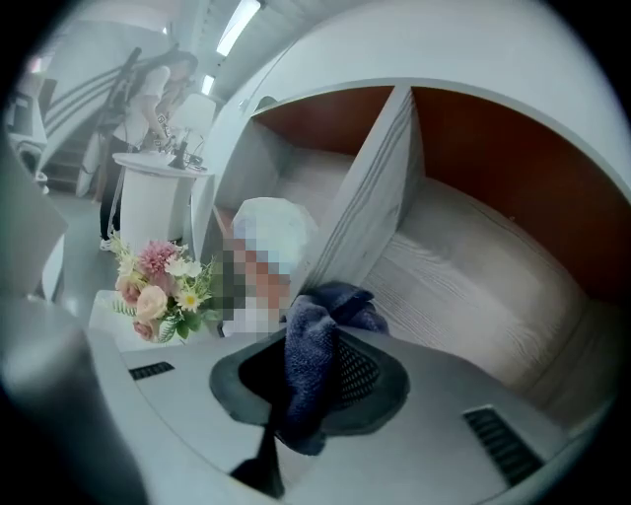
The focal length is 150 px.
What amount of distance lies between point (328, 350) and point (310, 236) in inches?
4.80

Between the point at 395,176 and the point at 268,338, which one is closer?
the point at 268,338

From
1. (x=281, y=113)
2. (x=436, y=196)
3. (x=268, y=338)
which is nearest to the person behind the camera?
(x=268, y=338)

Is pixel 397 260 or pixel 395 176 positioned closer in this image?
pixel 395 176

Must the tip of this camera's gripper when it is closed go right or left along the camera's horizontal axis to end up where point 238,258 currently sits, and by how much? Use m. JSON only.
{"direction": "left", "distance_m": 0.088}

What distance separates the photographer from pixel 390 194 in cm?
11.8

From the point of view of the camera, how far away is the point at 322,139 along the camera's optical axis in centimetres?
22.5

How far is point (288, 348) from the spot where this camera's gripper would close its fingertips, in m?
0.028

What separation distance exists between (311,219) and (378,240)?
0.298 feet

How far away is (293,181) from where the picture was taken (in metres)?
0.326

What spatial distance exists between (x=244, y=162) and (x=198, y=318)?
1.040ft

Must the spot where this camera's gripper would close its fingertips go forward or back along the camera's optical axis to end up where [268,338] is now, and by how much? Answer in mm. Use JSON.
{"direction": "back", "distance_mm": 30}

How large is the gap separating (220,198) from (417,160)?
36.3 cm

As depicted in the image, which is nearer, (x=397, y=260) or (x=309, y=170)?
(x=397, y=260)

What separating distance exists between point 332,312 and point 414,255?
133 mm

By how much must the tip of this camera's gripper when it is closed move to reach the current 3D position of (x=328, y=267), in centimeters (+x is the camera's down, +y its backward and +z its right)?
(-3.9, -0.6, 1.6)

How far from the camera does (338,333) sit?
0.089 meters

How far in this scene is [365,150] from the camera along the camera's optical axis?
0.259 feet

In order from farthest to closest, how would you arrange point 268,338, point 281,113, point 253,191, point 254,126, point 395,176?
point 253,191 > point 254,126 > point 281,113 > point 395,176 > point 268,338

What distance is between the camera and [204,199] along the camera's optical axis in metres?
0.971

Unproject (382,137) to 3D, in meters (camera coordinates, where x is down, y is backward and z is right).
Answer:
(-0.068, -0.074, 0.040)

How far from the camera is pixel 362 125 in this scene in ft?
0.450

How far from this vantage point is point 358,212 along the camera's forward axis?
0.098 metres

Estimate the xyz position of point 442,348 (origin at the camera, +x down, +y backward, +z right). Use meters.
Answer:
(0.122, -0.131, 0.155)

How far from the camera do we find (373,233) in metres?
0.135

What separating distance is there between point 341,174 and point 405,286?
0.679 ft

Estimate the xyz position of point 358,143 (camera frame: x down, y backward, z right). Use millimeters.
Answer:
(-152, -183, 60)
